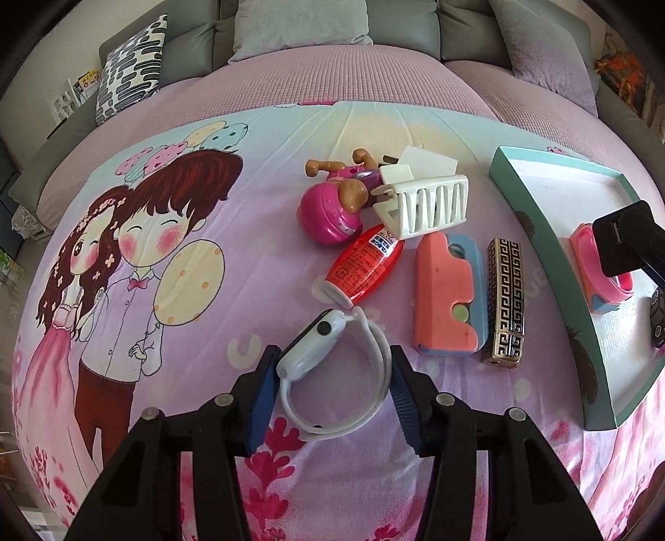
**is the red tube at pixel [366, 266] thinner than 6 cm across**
yes

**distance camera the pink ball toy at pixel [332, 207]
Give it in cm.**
It's roughly 13.2 cm from the lens.

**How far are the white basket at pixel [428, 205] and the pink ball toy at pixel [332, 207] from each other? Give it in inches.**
Around 2.0 in, point to point.

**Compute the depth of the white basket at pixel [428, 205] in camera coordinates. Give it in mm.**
It's 123 mm away.

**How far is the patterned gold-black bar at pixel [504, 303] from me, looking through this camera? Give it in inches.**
Somewhere near 4.7 in.

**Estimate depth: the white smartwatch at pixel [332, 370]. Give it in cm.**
The depth is 12.7 cm.

